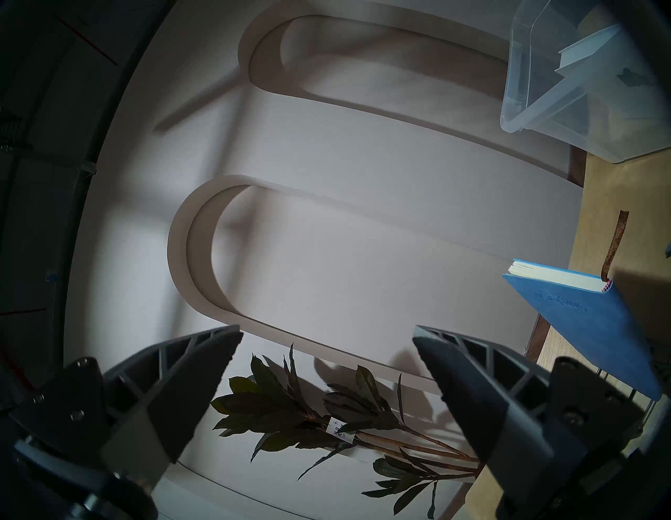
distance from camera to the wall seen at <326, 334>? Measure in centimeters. Depth: 147.7 cm.
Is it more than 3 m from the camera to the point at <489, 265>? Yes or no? No
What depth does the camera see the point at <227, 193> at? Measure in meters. 1.544 m.
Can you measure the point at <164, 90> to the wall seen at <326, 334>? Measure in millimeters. That's roughly 1847 mm.
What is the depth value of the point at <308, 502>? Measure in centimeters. 146.2 cm from the camera.
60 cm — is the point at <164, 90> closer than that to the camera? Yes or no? No
